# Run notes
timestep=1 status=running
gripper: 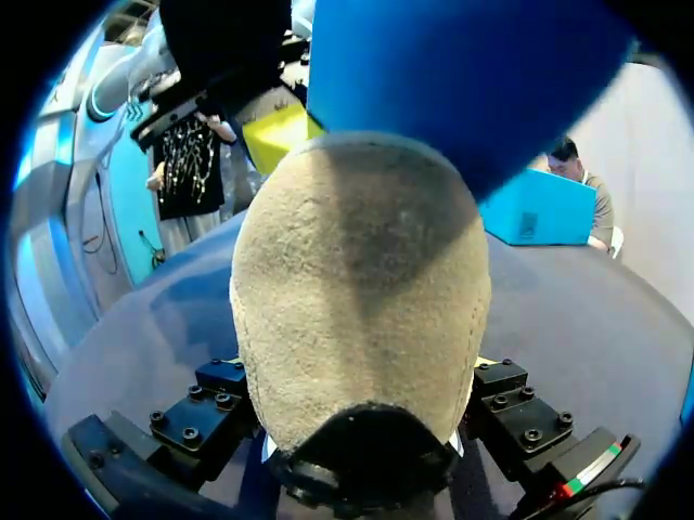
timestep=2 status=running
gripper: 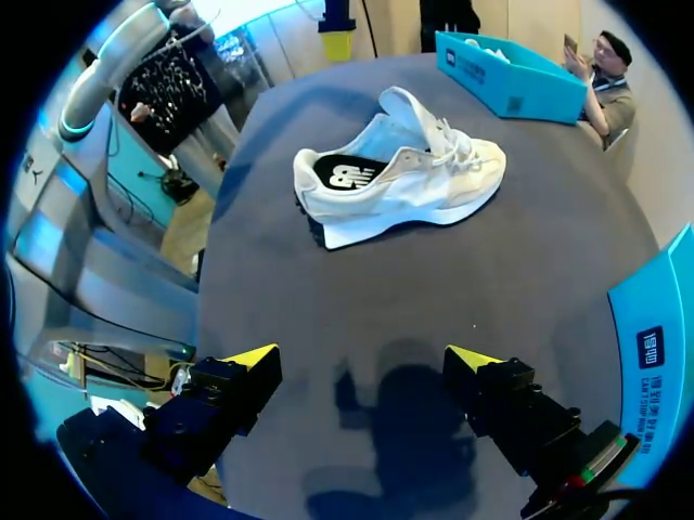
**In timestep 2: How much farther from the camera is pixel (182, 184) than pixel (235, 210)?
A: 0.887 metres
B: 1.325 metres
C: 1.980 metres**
B: 1.325 metres

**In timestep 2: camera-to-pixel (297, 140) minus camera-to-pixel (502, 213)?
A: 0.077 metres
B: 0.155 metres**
B: 0.155 metres

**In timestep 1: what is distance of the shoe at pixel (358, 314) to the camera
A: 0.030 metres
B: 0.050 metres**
B: 0.050 metres

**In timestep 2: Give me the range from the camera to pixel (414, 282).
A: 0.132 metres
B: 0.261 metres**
B: 0.261 metres

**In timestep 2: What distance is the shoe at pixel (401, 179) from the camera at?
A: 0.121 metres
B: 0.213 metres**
B: 0.213 metres

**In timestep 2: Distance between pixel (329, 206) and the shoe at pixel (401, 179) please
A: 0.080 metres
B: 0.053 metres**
A: 0.080 metres

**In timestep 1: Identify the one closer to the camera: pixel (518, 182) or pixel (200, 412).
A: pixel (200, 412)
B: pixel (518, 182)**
A: pixel (200, 412)

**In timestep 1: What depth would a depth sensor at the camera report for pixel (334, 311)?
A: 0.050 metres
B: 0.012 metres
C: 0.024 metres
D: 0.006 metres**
A: 0.050 metres

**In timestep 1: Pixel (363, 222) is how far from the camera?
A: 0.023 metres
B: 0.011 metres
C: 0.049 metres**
C: 0.049 metres

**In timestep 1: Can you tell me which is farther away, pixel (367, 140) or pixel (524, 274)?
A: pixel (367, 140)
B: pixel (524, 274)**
B: pixel (524, 274)

